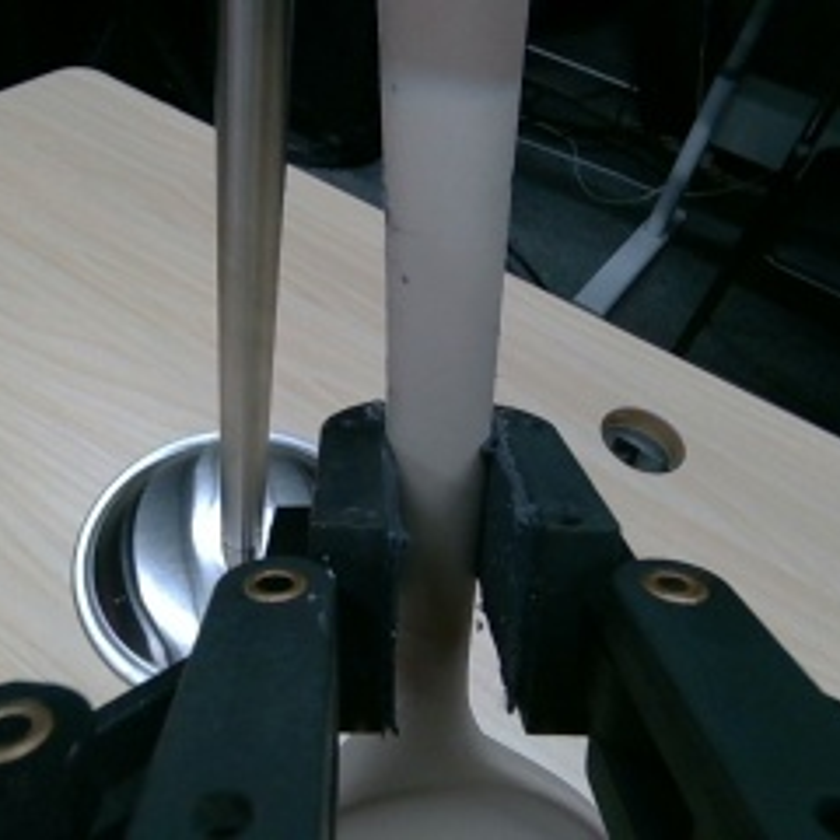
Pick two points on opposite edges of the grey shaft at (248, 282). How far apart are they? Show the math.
True size ≈ 1.8 cm
Endpoints: (217, 281), (277, 284)
Size in the image = sqrt((277 - 217)^2 + (284 - 281)^2) = 60 px
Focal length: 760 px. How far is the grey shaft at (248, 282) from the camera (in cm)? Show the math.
Depth = focal length * true size / size in the image = 760 * 1.8 / 60 = 22.8 cm
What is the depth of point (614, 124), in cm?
201.4
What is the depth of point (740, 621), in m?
0.066
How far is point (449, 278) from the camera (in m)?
0.083
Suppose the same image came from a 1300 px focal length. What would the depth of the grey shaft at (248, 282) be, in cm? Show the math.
Depth = focal length * true size / size in the image = 1300 * 1.8 / 60 = 39.0 cm
